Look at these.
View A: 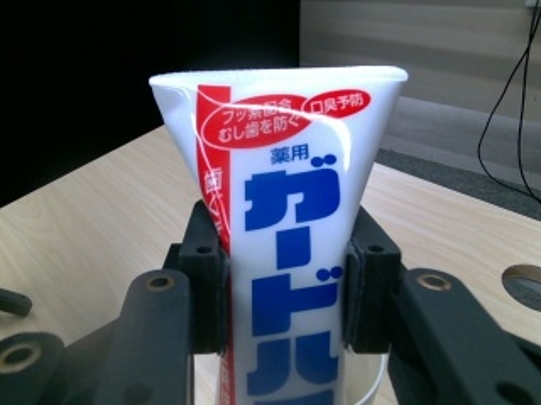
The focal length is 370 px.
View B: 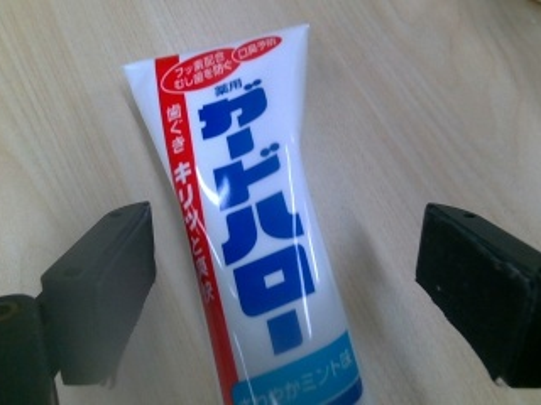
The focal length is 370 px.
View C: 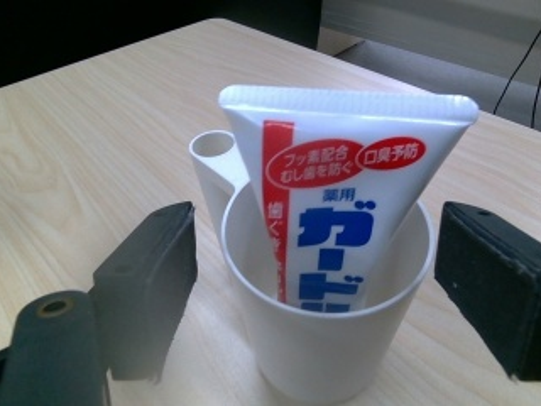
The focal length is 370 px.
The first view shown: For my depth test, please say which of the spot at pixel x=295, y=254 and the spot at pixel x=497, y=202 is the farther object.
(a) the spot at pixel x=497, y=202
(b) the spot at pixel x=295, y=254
a
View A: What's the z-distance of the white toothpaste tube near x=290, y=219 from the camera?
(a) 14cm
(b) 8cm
b
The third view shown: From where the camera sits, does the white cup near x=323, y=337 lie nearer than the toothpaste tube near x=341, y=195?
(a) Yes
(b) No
b
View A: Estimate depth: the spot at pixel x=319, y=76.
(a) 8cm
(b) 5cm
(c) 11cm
a
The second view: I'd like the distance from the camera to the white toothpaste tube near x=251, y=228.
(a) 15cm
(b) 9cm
b
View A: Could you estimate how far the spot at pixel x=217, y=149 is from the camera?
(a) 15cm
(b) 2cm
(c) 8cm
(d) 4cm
c
